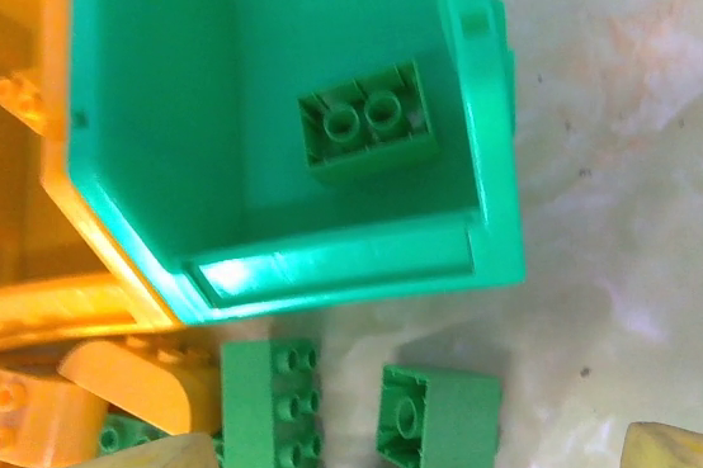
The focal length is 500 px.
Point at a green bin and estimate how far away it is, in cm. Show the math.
Position in the image: (501, 183)
Endpoints: (69, 139), (513, 139)
Span in pixels = 513 - 69 = 444 px
Actual span ~ 12.4 cm
Depth = focal length * actual span / span in pixels = 500 * 12.4 / 444 = 14.0 cm
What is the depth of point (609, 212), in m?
0.18
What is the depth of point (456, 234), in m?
0.15
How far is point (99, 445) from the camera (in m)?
0.19
